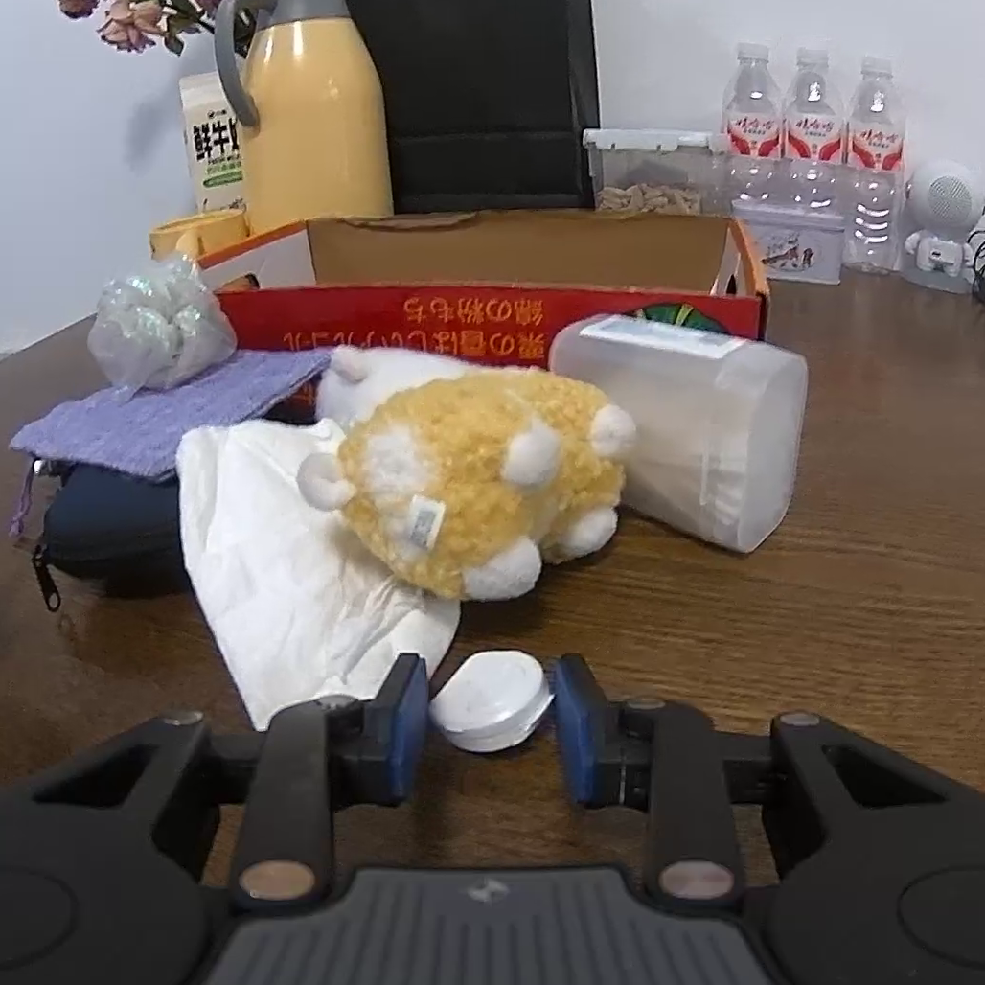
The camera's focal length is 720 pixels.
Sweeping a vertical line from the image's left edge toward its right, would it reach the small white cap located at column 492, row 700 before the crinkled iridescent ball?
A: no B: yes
A
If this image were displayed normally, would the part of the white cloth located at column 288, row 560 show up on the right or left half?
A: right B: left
B
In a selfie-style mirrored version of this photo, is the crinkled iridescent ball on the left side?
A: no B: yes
A
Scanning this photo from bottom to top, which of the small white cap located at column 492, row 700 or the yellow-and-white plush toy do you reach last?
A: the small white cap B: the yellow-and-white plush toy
B
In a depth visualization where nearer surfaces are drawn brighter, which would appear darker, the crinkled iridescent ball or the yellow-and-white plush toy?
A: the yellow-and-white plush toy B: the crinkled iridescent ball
B
